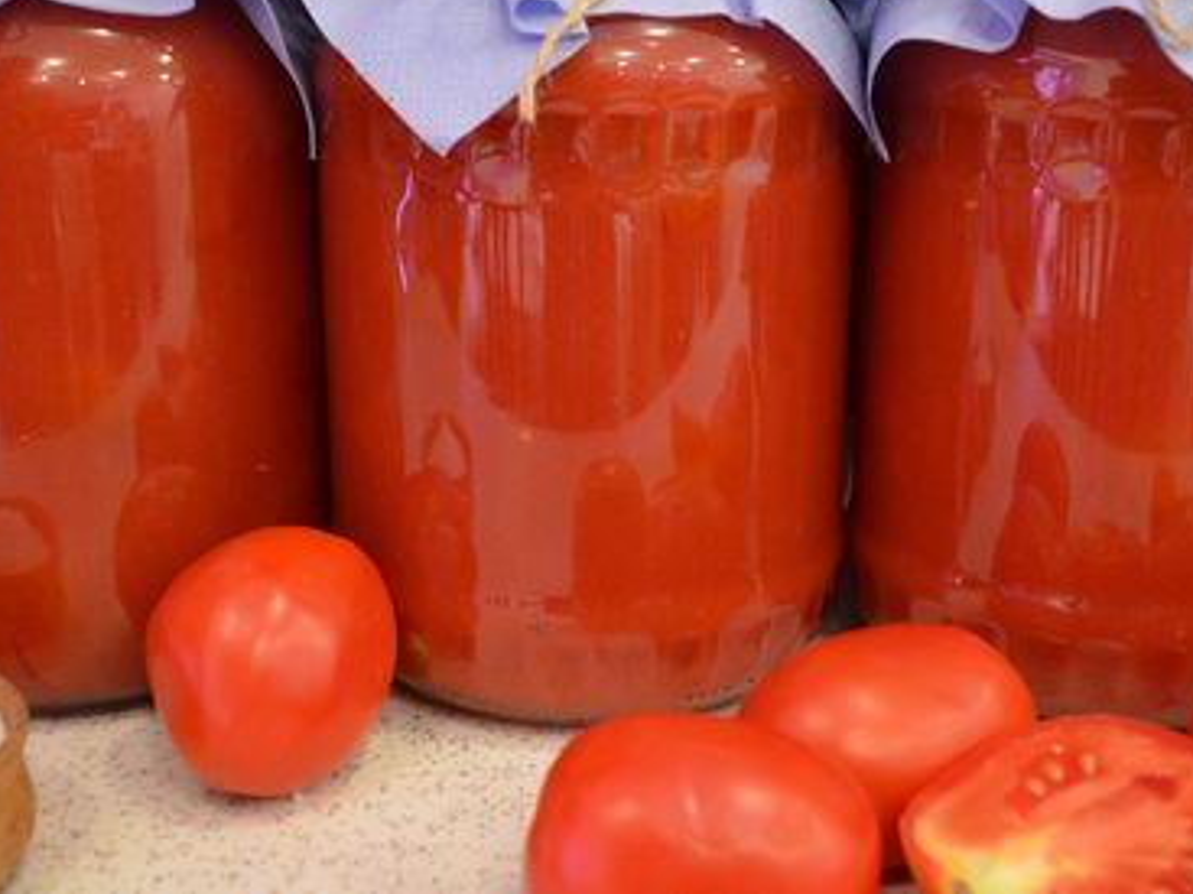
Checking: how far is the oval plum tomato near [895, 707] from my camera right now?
That's 47.4 cm.
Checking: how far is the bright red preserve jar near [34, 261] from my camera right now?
That's 51.8 cm.
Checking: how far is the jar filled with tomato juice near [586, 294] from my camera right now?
That's 51.4 cm.
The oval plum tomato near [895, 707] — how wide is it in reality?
5.1 cm wide.
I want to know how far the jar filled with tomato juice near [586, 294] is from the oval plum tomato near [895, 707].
My estimate is 10.0 cm.
